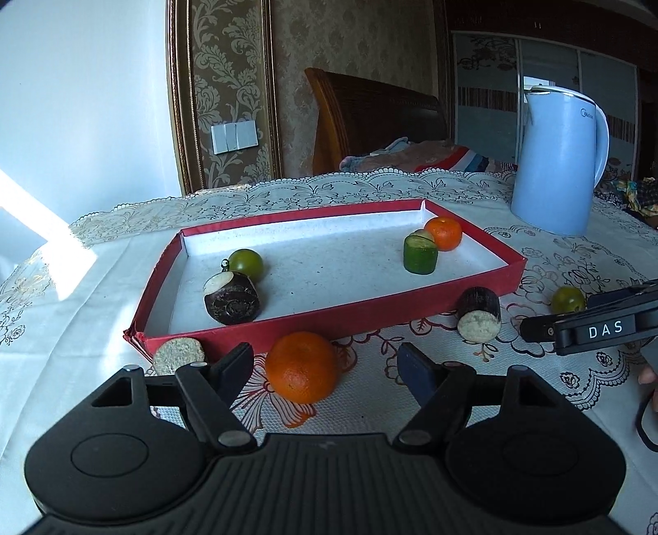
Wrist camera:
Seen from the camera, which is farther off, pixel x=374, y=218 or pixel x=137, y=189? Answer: pixel x=137, y=189
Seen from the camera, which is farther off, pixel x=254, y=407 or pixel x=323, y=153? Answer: pixel x=323, y=153
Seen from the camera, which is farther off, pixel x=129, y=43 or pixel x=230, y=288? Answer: pixel x=129, y=43
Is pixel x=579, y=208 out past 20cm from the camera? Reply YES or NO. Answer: YES
